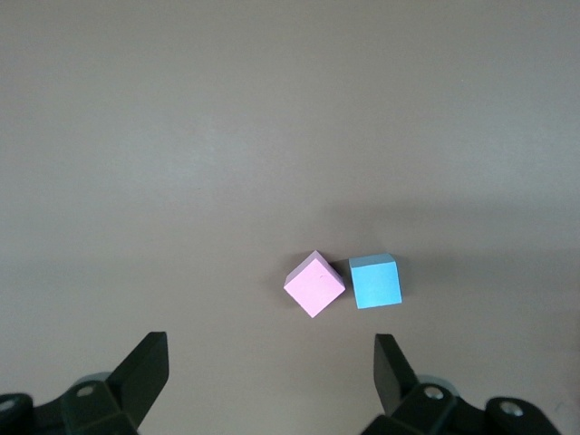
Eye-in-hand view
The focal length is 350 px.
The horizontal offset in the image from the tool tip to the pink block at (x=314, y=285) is 4.0 cm to the right.
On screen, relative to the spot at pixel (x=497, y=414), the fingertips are higher.
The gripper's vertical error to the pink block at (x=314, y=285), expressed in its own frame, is 5.5 cm down.
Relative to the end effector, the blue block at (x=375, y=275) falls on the right.
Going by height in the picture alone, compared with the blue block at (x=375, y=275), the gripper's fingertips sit lower.
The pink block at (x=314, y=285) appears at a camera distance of 48.9 cm.
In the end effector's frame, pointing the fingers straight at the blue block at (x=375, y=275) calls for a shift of 12.3 cm to the right and 4.0 cm down.
